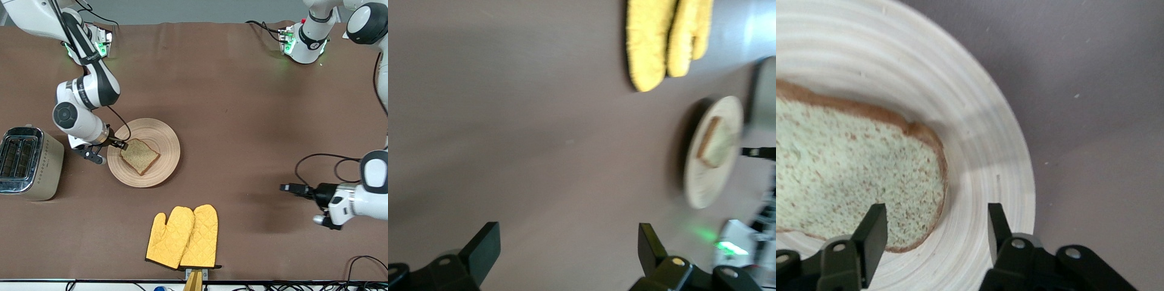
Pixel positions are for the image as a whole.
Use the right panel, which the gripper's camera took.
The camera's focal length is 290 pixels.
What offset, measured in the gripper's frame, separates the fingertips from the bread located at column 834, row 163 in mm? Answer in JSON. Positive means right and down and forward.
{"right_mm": -69, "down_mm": -21, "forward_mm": 32}
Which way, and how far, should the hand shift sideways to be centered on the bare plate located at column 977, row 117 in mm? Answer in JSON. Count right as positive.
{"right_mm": 24}
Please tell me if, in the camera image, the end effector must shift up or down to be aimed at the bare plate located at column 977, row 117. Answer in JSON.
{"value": "up"}
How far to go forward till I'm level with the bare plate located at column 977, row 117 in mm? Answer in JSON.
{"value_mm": 21}
